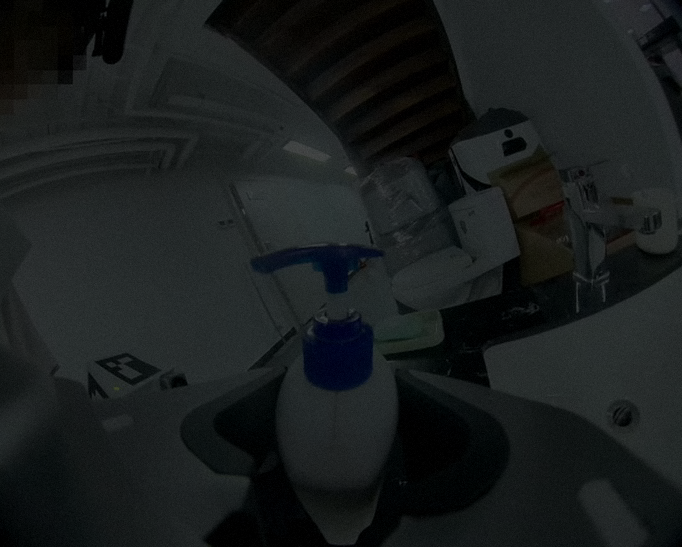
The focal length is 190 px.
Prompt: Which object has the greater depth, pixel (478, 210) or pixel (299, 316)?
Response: pixel (299, 316)

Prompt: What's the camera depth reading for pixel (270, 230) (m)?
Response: around 2.28 metres

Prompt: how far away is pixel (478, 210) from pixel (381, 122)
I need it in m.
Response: around 1.39 metres

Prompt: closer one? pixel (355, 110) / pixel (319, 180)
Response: pixel (355, 110)

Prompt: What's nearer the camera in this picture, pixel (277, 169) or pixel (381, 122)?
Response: pixel (381, 122)

